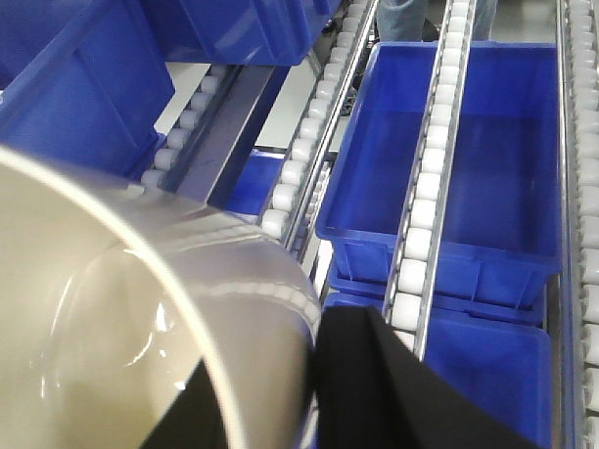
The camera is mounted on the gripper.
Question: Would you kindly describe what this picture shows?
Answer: A large, blurry, pale rounded object and a dark shape are close to the camera, in front of a rack with blue bins and rails lined with white rollers.

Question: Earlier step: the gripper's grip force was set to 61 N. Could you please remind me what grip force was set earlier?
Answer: It was 61 N.

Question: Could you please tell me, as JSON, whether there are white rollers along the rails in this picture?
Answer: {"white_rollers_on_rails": true}

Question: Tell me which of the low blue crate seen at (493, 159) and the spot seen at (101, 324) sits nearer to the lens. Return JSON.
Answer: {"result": "spot seen at (101, 324)"}

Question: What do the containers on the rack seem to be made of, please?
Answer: They seem to be made of plastic.

